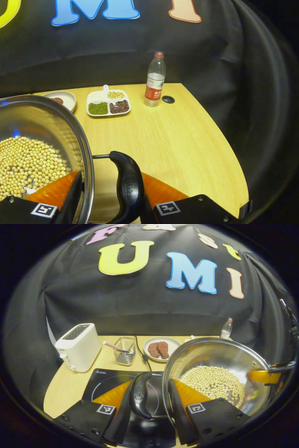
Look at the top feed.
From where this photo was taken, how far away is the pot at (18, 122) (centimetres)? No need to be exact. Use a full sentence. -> Relative to the camera, the pot at (18, 122) sits at a depth of 14 cm.
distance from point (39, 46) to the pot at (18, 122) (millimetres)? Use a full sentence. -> Point (39, 46) and the pot at (18, 122) sit about 444 mm from each other.
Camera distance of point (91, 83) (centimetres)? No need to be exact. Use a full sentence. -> Along the camera's viewing axis, point (91, 83) is 56 cm out.
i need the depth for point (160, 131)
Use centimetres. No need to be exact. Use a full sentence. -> The distance between the lens and point (160, 131) is 43 cm.
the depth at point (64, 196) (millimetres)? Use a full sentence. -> Measured from the camera, point (64, 196) is 65 mm away.
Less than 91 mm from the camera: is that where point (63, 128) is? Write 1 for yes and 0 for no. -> 0
